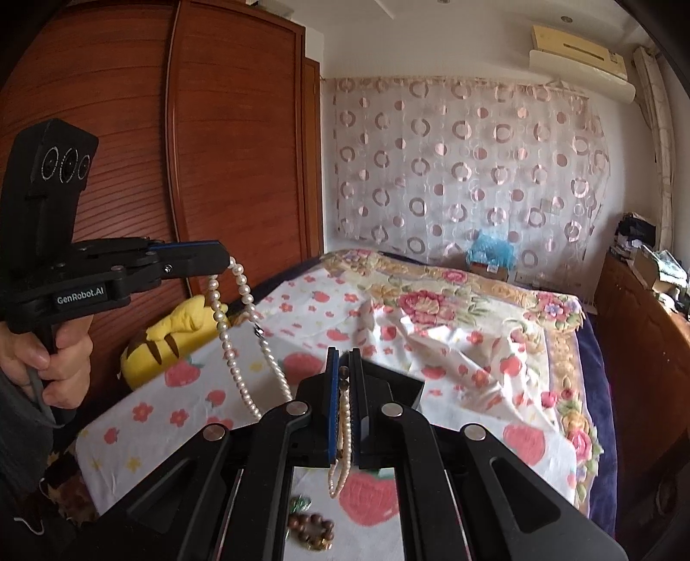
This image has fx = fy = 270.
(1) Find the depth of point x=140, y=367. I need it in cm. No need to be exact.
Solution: Roughly 52 cm from the viewpoint.
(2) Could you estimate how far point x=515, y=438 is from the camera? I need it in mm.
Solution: It's about 274 mm away.
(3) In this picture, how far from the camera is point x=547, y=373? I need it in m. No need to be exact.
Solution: Approximately 0.69 m.
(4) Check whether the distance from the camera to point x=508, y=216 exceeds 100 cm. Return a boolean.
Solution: True
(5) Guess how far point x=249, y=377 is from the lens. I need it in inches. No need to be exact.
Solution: Depth: 16 in.
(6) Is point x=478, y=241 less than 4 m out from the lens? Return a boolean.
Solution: True
